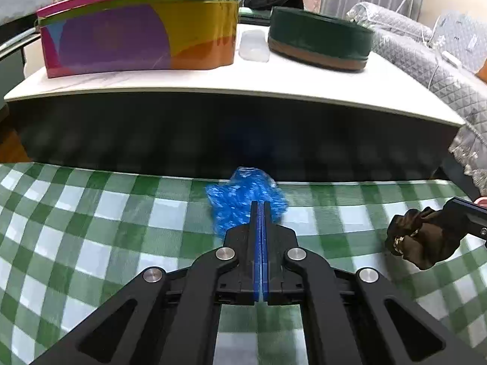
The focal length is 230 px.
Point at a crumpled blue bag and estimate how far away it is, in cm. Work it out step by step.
Location: (244, 196)
Opposite edges: (210, 209), (280, 188)
Size in the image = sqrt((280 - 210)^2 + (209 - 188)^2) = 73 px
Real size: about 6.3 cm
Depth = focal length * real size / size in the image = 230 * 6.3 / 73 = 19.8 cm
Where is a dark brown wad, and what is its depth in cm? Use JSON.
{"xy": [422, 239], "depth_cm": 14.0}
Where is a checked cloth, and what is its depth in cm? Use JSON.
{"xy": [92, 225], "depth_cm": 16.4}
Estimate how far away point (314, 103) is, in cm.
18.7
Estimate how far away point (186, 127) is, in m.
0.19
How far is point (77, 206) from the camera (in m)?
0.17
